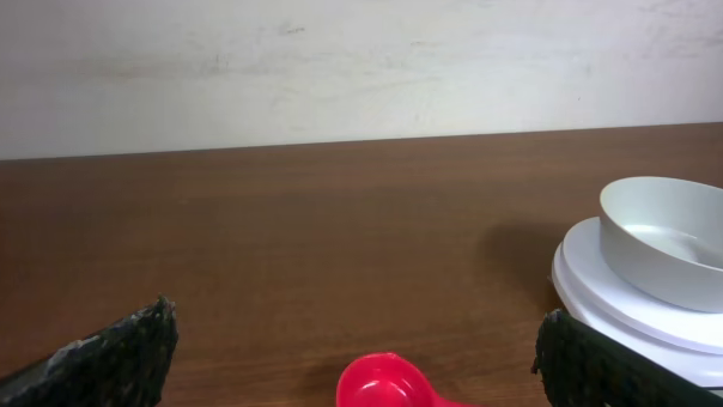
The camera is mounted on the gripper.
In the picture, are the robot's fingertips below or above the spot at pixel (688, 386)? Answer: above
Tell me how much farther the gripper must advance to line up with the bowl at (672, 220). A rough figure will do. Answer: around 21 centimeters
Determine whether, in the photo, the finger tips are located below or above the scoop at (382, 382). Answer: above
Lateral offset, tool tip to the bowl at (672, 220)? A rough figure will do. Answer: 26 centimeters to the right
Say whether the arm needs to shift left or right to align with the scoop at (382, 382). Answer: right
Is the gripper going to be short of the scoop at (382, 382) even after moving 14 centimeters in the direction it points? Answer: nope
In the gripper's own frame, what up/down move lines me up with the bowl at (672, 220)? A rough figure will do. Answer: 9 centimeters down
